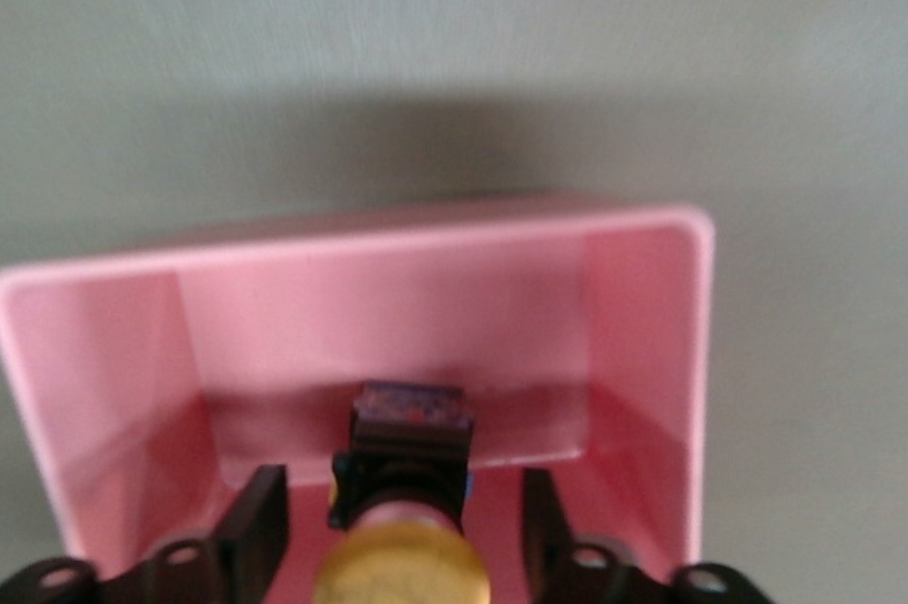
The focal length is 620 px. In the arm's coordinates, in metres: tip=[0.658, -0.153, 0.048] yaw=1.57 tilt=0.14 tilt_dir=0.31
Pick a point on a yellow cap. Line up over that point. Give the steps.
Yellow cap: pixel (404, 591)
Where the gripper would land: (408, 500)
Gap right in the picture ≈ -0.001 m
Gap up in the picture ≈ 0.000 m
Picture right, in the arm's axes = (cos(yaw), sin(yaw)) = (cos(1.57), sin(1.57)) = (0.001, 1.000)
Picture up, in the arm's axes = (-sin(yaw), cos(yaw)) = (-1.000, 0.001)
Move = gap right × picture right + gap up × picture up = -0.001 × (0.001, 1.000) + 0.000 × (-1.000, 0.001) = (0.000, -0.001) m
New position = tip + move = (0.658, -0.153) + (0.000, -0.001) = (0.658, -0.154) m
Distance to move = √(0.000² + (-0.001)²) = 0.001 m
Already lined up (within 0.02 m)? 0.001 < 0.02, so yes
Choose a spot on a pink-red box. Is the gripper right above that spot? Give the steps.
Pink-red box: pixel (185, 363)
Where the gripper would land: (408, 500)
Gap right in the picture ≈ -0.069 m
Gap up in the picture ≈ 0.025 m
Picture right, in the arm's axes = (cos(yaw), sin(yaw)) = (cos(1.57), sin(1.57)) = (0.001, 1.000)
Picture up, in the arm's axes = (-sin(yaw), cos(yaw)) = (-1.000, 0.001)
Move = gap right × picture right + gap up × picture up = -0.069 × (0.001, 1.000) + 0.025 × (-1.000, 0.001) = (-0.025, -0.069) m
New position = tip + move = (0.658, -0.153) + (-0.025, -0.069) = (0.633, -0.222) m
Distance to move = √((-0.025)² + (-0.069)²) = 0.073 m
Lined up (within 0.02 m)? 0.073 ≥ 0.02, so no
